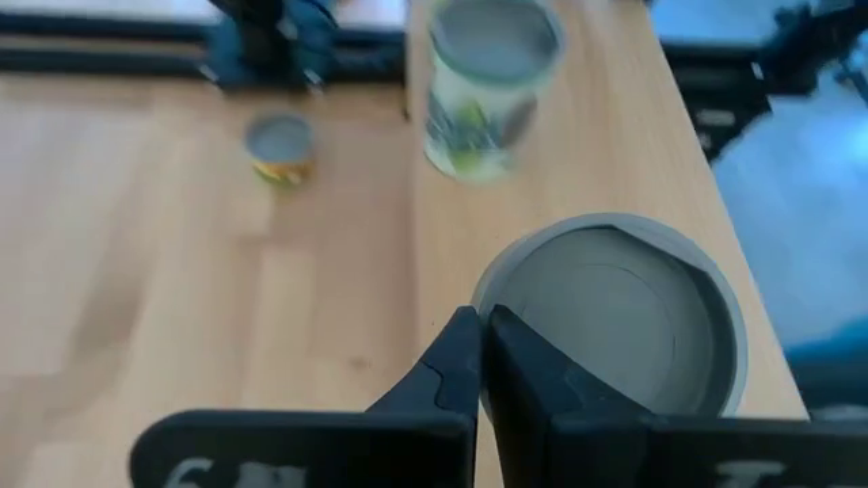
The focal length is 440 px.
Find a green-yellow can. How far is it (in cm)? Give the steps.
Location: (484, 83)
Edges: (429, 87), (539, 91)
Apparent size = √((539 − 429)² + (91 − 87)²) = 110 px
Physical size ≈ 5.5 cm
Distance = focal length × physical size / apparent size = 440 × 5.5 / 110 = 22.0 cm
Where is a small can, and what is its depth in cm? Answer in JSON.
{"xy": [282, 147], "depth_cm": 41.2}
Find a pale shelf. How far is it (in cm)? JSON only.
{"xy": [162, 271], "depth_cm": 38.2}
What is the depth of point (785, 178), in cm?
154.0
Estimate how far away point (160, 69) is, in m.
0.475
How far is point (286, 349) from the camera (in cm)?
36.0
